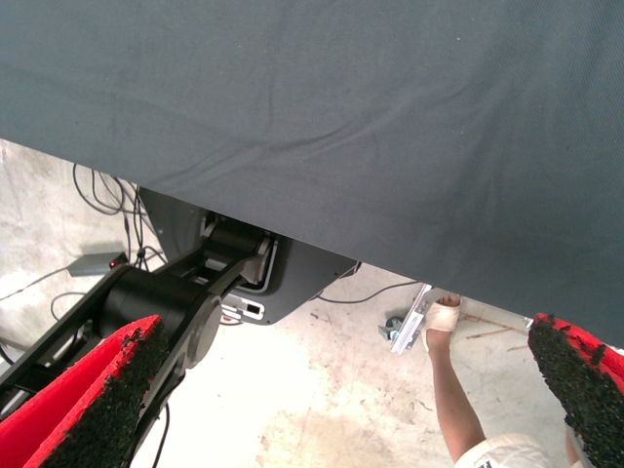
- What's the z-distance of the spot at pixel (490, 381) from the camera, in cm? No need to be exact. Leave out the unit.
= 140
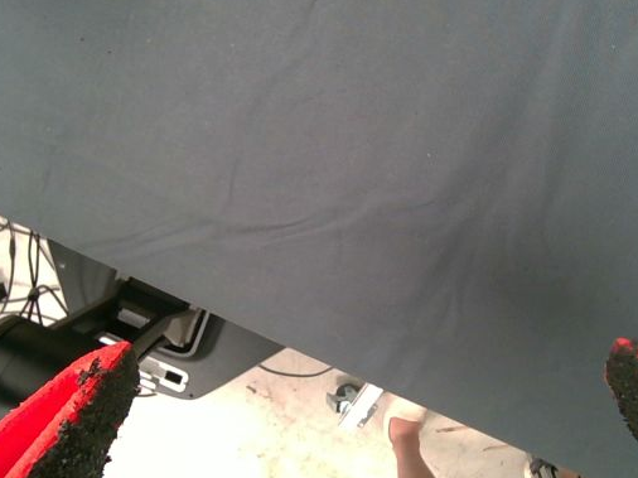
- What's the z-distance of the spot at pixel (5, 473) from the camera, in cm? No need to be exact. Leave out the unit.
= 7
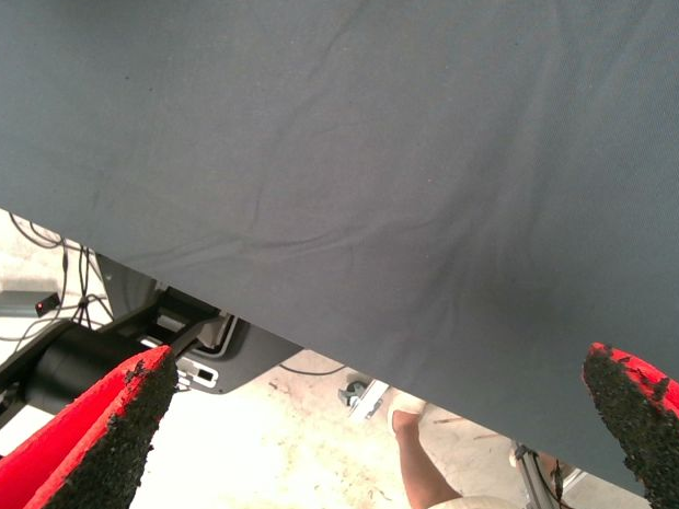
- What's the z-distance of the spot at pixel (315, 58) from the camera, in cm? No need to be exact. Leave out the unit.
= 28
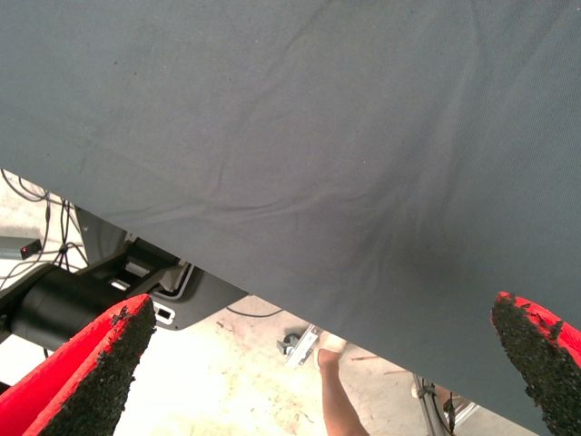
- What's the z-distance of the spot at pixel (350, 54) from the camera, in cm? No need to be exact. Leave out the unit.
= 28
